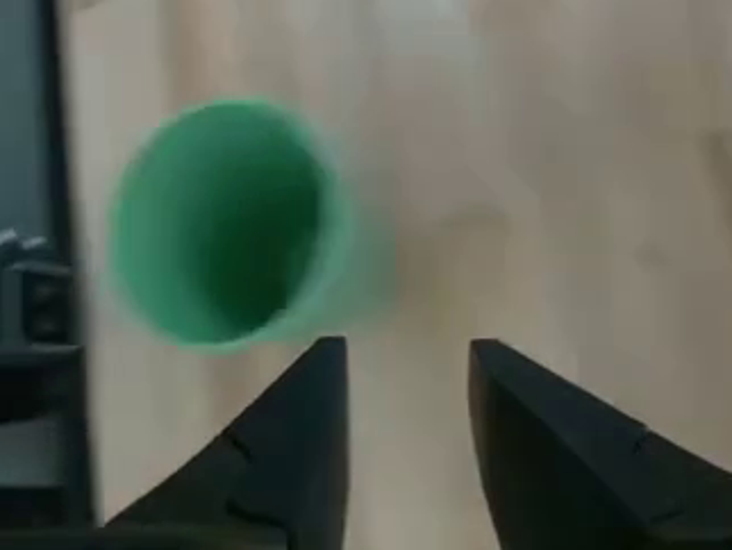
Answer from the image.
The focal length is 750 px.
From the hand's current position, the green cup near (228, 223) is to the left.
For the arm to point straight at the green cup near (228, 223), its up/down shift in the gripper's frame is 4.7 centimetres down.
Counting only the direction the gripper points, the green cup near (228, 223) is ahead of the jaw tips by 20.2 centimetres.
